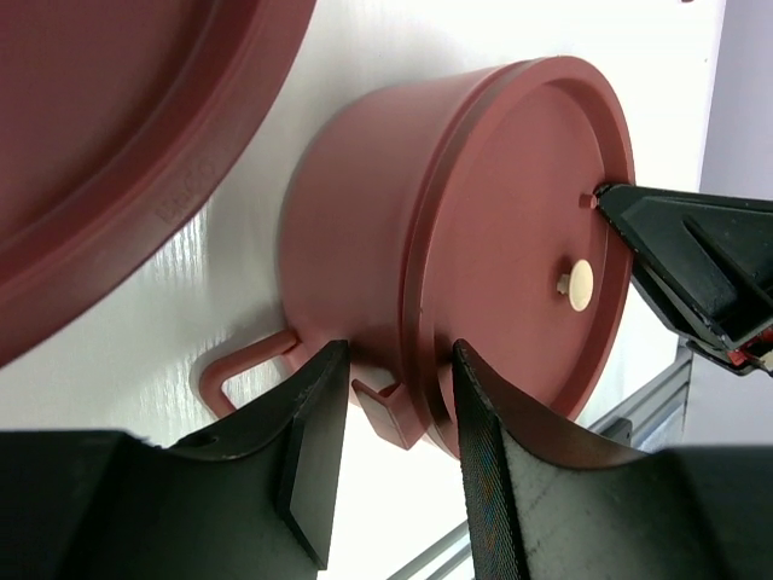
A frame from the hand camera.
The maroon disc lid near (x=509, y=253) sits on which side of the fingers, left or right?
right
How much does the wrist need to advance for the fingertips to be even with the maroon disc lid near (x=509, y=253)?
39 millimetres
